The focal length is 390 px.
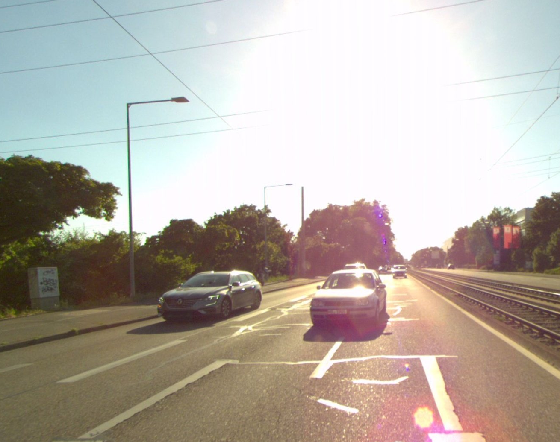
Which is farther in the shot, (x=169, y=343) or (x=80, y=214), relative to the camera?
(x=80, y=214)

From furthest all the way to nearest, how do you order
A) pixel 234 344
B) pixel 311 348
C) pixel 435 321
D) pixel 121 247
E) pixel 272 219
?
pixel 272 219, pixel 121 247, pixel 435 321, pixel 234 344, pixel 311 348

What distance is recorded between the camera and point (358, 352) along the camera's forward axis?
7.14m

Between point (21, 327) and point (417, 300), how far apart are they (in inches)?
513

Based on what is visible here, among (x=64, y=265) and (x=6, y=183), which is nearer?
(x=6, y=183)

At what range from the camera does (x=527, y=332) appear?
794 centimetres

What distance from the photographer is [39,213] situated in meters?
14.4

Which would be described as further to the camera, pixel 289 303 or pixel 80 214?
pixel 289 303

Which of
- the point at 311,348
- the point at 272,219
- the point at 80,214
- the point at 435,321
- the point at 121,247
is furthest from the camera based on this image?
the point at 272,219

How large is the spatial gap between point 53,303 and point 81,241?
9.37 m

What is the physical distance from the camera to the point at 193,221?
24.3 metres

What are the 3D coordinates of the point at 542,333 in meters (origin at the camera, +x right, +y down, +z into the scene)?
(5.86, 2.49, 7.36)

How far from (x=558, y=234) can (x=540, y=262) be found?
5619mm

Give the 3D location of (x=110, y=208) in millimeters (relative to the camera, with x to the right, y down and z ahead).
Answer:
(-5211, -293, 15177)

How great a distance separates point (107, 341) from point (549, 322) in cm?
1153

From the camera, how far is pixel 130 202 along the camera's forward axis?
19192mm

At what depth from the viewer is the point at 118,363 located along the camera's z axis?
7.96 metres

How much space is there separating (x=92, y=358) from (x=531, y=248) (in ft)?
234

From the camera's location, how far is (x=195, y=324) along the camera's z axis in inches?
494

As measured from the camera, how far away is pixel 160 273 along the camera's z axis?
80.5 feet

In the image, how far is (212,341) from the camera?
950cm

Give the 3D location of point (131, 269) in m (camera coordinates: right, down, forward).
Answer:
(-6.82, 2.53, 21.94)

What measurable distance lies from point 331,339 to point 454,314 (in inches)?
189
